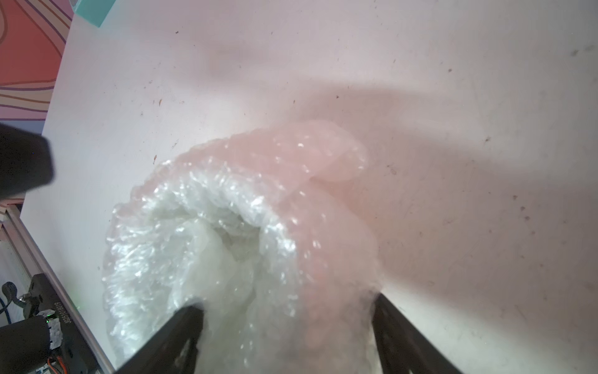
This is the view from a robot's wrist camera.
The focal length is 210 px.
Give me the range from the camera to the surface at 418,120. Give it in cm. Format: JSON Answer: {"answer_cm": 14.0}
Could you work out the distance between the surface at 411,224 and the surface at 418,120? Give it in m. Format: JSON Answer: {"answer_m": 0.065}
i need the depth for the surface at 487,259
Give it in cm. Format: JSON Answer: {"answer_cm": 12.1}
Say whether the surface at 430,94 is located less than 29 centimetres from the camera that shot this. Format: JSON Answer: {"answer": true}
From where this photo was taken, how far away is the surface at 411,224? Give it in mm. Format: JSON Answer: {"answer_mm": 137}
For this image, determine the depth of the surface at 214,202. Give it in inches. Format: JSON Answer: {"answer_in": 3.7}
